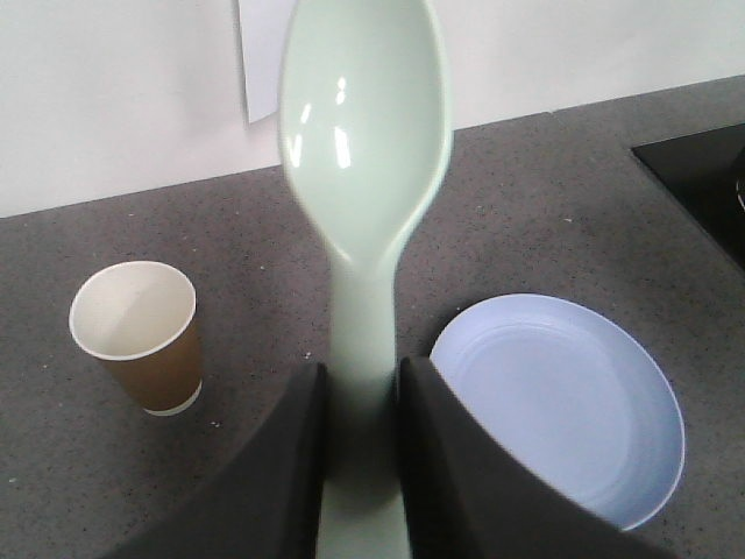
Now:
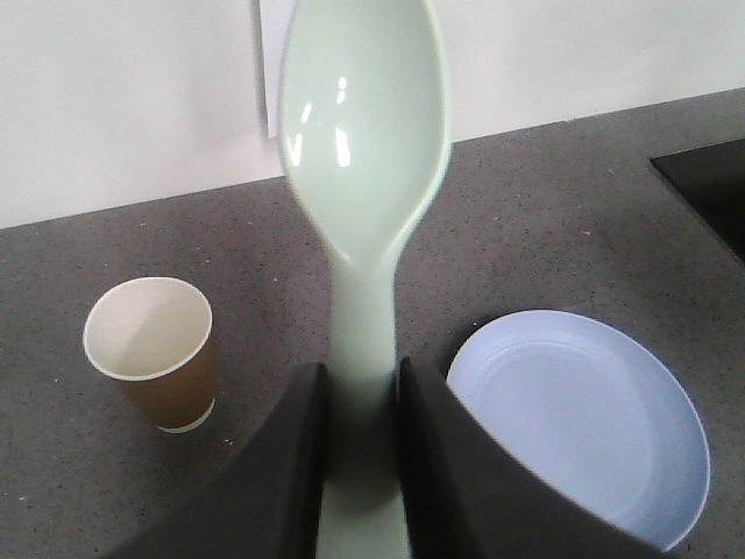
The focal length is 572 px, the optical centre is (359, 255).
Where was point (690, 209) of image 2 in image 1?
[670, 196]
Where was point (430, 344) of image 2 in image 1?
[413, 328]
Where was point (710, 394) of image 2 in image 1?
[687, 374]
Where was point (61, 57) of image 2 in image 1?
[47, 48]
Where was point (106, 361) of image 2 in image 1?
[92, 342]
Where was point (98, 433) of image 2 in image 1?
[86, 417]
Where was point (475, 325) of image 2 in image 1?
[458, 309]
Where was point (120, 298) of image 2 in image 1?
[106, 282]
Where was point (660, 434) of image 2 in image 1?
[637, 413]
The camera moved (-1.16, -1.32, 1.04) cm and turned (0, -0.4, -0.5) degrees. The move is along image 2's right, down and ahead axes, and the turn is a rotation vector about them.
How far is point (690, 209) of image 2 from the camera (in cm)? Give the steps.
In image 1: (670, 196)
Lens distortion: small
Corrected for the turn = (670, 196) rotated by (0, 0.4, 0.5) degrees = (676, 199)
Parallax in x = 676 − 690 = -14 px
Pixels from centre = 676 − 359 = 317 px
Depth = (focal length × move right − pixels from centre × move ahead) ÷ parallax = (572 × (-1.16) − 317 × 1.04) ÷ (-14) = (-663.52 − 329.68) ÷ (-14) = -993.2 ÷ (-14) = 70.9 cm
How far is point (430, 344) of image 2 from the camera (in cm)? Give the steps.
In image 1: (413, 328)
Lens distortion: small
Corrected for the turn = (413, 328) rotated by (0, 0.4, 0.5) degrees = (416, 329)
Parallax in y = 329 − 344 = -15 px
Pixels from centre = 329 − 255 = 74 px
Depth = (focal length × move down − pixels from centre × move ahead) ÷ parallax = (572 × (-1.32) − 74 × 1.04) ÷ (-15) = (-755.04 − 76.96) ÷ (-15) = -832 ÷ (-15) = 55.5 cm
